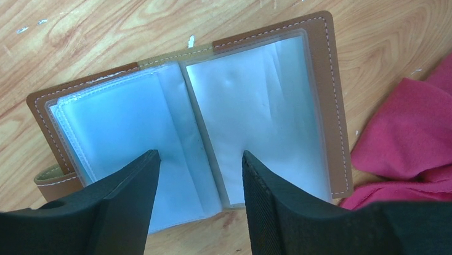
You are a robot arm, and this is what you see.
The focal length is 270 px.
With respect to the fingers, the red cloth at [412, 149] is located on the right.
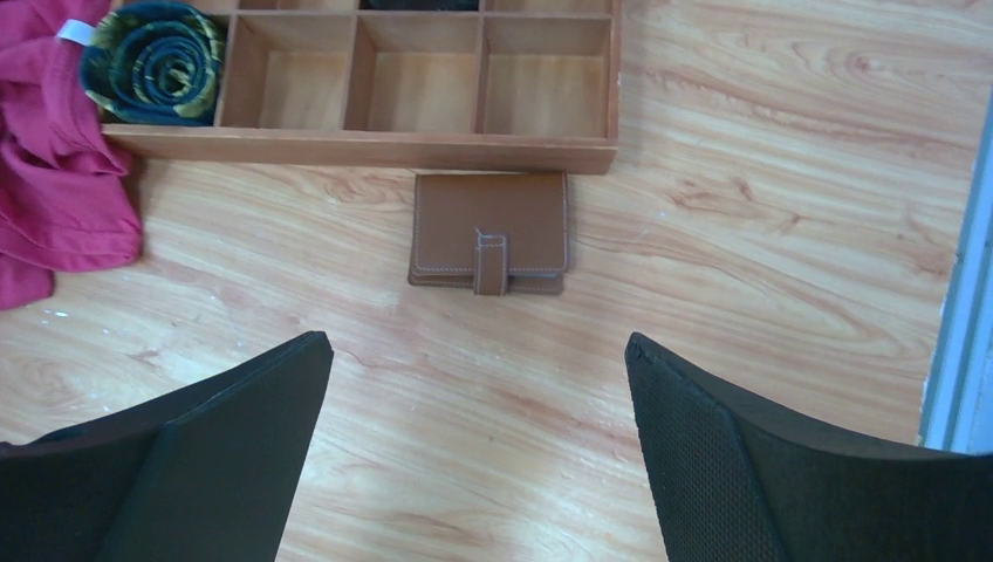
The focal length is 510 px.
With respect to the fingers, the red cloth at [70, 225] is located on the left.
